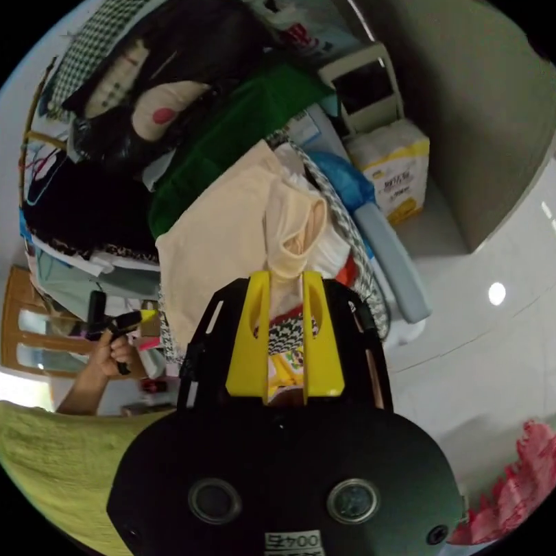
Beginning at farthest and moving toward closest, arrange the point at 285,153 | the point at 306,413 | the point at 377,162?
1. the point at 377,162
2. the point at 285,153
3. the point at 306,413

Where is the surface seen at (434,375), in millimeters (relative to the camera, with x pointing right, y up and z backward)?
(779, -487, -685)

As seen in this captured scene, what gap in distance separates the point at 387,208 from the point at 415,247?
27.3 centimetres

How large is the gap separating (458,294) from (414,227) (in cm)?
43.2

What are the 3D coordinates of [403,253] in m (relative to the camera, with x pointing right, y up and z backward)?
(0.286, 0.058, -0.379)

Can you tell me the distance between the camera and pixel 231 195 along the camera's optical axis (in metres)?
0.375

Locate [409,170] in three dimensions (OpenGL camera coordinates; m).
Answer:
(0.522, 0.437, -0.586)

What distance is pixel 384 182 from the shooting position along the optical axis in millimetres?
652

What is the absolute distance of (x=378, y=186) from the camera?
66.7cm

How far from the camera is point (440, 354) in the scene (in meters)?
0.691

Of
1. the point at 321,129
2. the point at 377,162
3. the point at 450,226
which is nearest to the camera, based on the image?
the point at 321,129

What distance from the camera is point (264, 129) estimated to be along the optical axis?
376mm

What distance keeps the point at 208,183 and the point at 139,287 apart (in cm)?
101.7

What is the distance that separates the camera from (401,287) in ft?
1.220

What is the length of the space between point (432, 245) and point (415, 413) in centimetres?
89.1

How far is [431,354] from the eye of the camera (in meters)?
0.719

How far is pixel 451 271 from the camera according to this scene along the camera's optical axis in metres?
0.726

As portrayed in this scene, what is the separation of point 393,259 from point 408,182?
21.25 inches

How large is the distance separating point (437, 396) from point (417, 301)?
0.804 m

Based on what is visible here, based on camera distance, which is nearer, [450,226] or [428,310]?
[428,310]

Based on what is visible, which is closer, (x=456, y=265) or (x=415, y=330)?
(x=415, y=330)

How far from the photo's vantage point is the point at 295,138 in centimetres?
43.9

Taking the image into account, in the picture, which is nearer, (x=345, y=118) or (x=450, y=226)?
(x=345, y=118)
